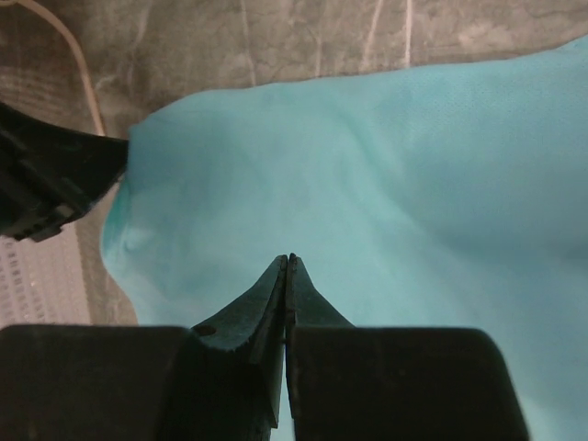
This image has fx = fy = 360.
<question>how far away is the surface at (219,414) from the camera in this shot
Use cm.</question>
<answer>Approx. 5 cm</answer>
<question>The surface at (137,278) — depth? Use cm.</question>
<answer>Approx. 37 cm</answer>
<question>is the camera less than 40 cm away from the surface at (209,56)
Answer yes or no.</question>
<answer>Yes</answer>
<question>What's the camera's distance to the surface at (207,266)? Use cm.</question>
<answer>Approx. 30 cm</answer>
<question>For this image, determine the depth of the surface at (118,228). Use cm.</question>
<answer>Approx. 33 cm</answer>
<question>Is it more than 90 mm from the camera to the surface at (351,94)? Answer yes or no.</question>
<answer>Yes</answer>
